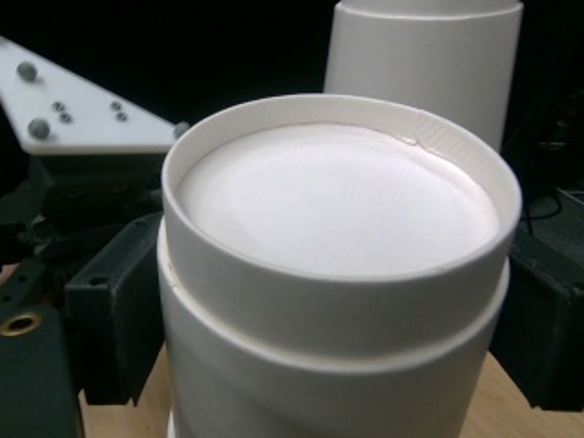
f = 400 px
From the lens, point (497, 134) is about 16 centimeters away.
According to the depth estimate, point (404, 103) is 14 centimeters from the camera.
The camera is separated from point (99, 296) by 7 centimeters.
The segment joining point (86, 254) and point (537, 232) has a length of 178 centimeters.
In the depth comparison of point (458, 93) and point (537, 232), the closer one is point (458, 93).
